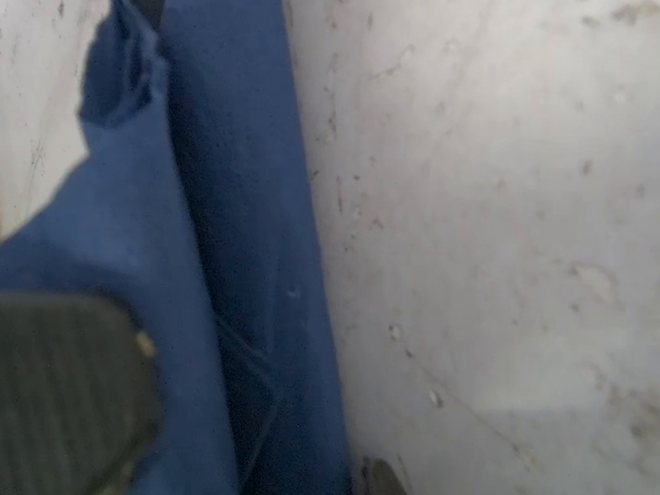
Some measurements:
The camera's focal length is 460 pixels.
Question: Which sits in front relative to the camera, the point at <335, 37> or the point at <608, 189>? Tell me briefly.
Answer: Closer: the point at <608, 189>

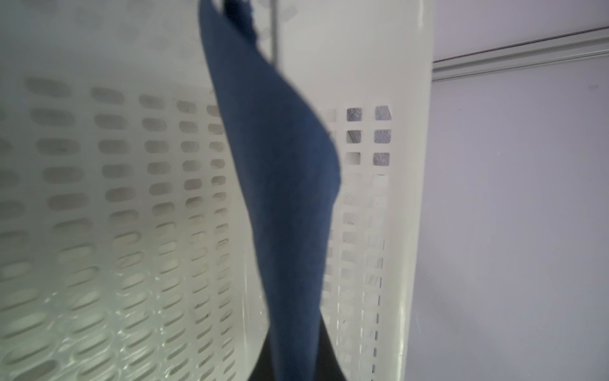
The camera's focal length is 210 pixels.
Question: Which sits in front relative to the camera, the point at <213, 336> or the point at <68, 305>? Tell me briefly.
Answer: Closer: the point at <68, 305>

